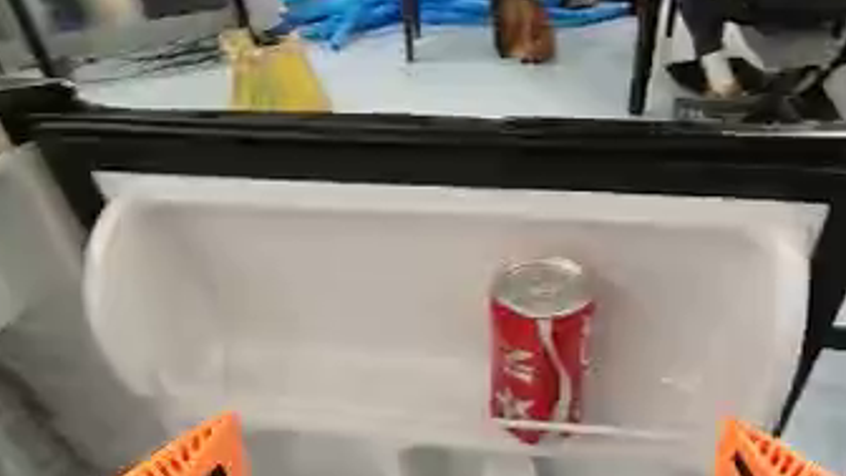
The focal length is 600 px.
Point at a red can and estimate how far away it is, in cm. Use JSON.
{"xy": [540, 298], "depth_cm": 30.5}
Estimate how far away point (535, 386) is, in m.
0.325
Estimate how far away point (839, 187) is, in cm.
27.4
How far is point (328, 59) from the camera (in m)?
2.801
